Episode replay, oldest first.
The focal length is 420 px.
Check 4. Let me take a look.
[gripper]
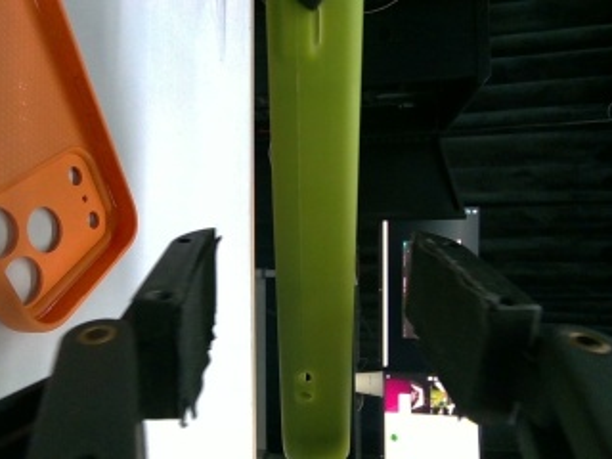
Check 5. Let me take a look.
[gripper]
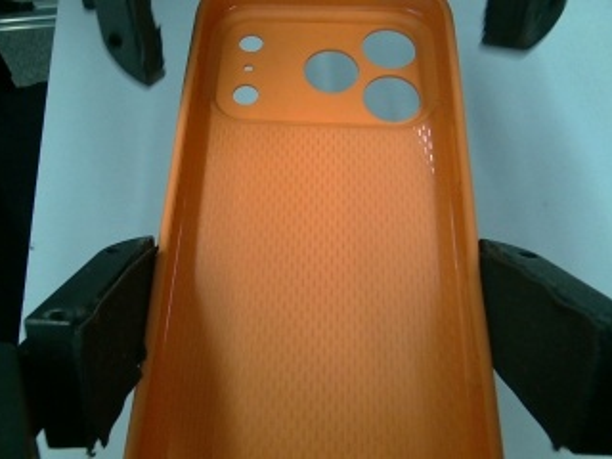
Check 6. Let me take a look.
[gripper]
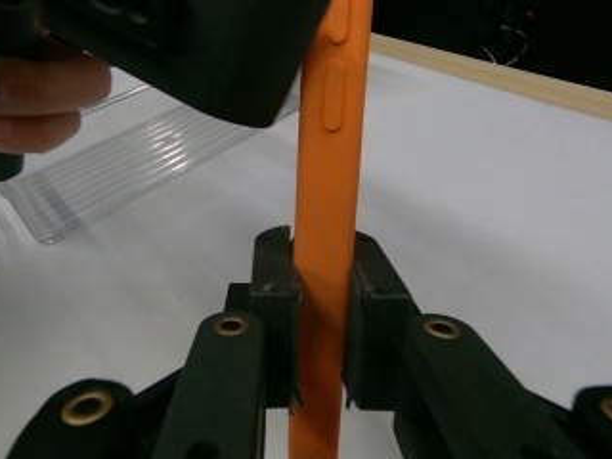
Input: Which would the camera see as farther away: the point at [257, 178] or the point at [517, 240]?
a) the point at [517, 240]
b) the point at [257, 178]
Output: b
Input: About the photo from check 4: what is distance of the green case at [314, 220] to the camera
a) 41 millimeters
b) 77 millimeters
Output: b
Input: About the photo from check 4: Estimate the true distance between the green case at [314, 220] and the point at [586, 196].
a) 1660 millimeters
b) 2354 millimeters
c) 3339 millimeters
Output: a
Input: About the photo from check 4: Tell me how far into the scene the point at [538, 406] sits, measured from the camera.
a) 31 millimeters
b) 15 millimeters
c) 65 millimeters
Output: c
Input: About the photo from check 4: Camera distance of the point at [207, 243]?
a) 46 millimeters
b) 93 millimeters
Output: b
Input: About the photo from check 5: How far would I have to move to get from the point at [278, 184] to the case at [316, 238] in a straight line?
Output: 16 millimeters
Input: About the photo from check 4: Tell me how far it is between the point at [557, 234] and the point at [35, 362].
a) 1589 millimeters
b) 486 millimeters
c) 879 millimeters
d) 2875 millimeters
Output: a
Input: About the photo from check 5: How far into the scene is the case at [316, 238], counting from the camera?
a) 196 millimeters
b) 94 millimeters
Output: b
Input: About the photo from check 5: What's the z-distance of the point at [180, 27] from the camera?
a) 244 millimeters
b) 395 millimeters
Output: a
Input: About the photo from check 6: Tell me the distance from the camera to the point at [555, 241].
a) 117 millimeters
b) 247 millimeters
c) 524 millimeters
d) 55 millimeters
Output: b
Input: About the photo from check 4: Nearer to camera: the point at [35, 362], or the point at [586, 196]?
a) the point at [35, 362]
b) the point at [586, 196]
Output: a
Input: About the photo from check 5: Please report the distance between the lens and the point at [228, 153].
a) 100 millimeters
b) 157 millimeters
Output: a
